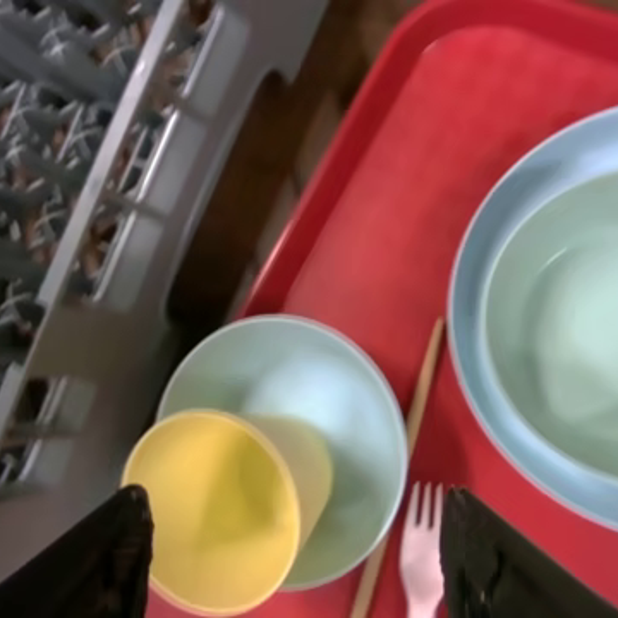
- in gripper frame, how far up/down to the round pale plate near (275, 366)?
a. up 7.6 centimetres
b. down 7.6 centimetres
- b
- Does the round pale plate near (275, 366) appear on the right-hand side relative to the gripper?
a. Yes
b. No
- b
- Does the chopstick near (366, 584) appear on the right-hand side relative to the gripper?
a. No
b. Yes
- b
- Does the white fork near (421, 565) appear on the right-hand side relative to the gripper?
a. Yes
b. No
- a
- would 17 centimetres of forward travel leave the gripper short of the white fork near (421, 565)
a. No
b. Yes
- a
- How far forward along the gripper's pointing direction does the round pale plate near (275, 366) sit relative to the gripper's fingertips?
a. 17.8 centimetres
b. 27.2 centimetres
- a
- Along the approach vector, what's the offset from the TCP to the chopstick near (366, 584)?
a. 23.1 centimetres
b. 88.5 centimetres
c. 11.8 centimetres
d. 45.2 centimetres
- c
